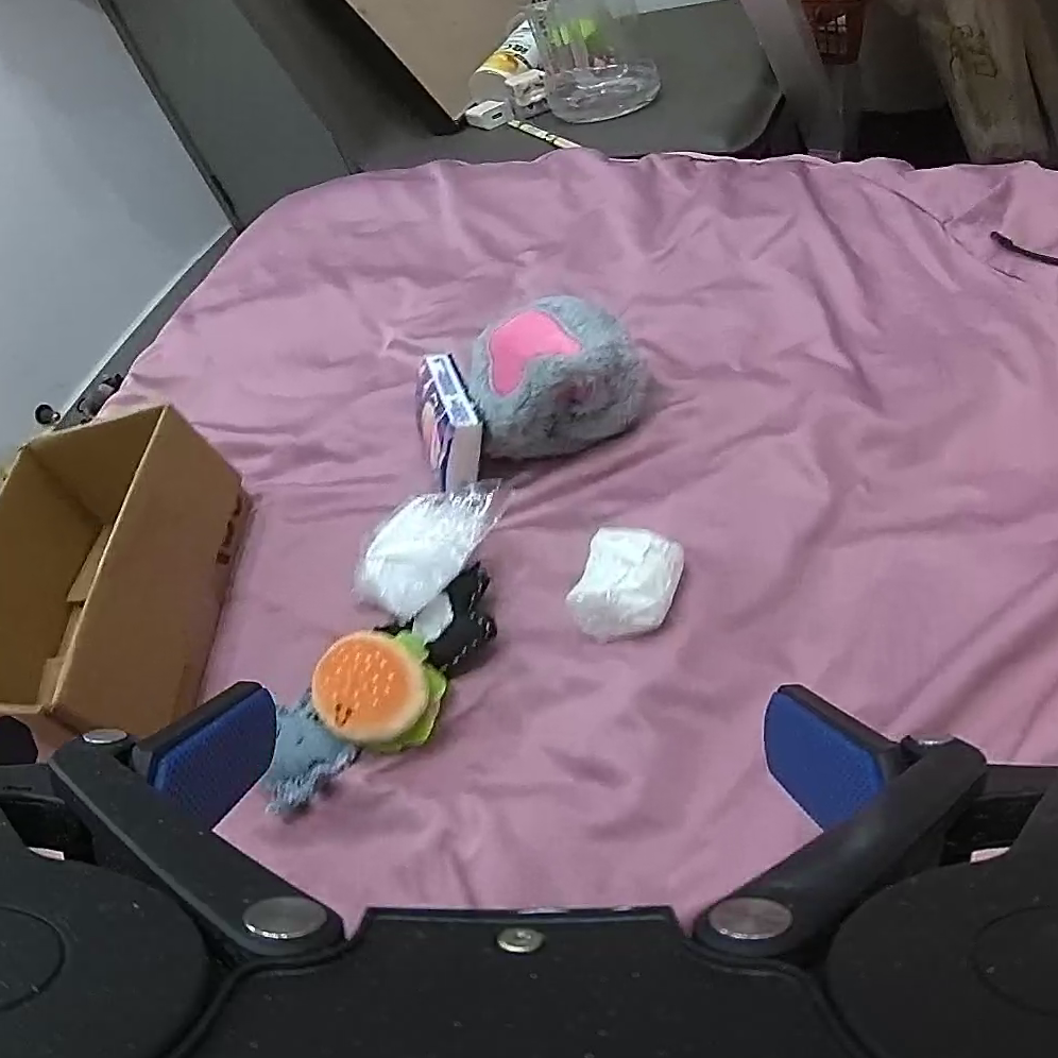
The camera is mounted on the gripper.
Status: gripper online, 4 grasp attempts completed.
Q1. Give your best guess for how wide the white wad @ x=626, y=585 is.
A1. Roughly 1.6 in.

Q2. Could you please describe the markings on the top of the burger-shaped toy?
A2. It has small pale flecks and a little dark stitched face on its orange top.

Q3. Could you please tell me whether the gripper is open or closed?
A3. It is open.

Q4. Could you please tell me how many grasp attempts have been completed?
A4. 4 grasp attempts

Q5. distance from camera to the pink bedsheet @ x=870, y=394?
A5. Roughly 14.5 in.

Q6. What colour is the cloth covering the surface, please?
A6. Pink

